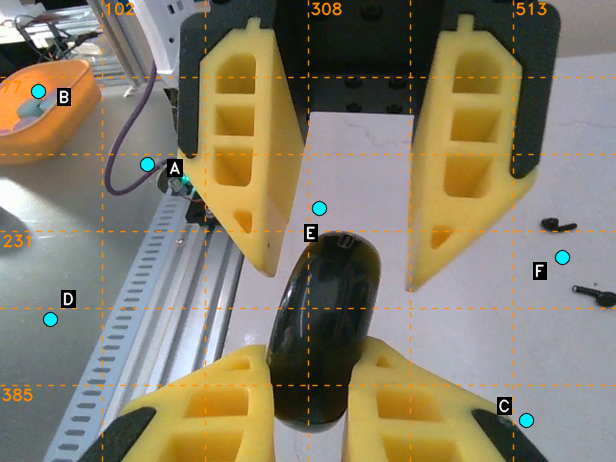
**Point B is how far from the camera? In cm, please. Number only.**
72.9

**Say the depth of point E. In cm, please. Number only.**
46.0

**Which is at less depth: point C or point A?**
point C

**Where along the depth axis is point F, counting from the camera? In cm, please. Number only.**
36.8

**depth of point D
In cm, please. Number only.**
41.0

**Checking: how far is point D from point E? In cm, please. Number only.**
32.5

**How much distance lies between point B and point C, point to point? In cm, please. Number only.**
91.7

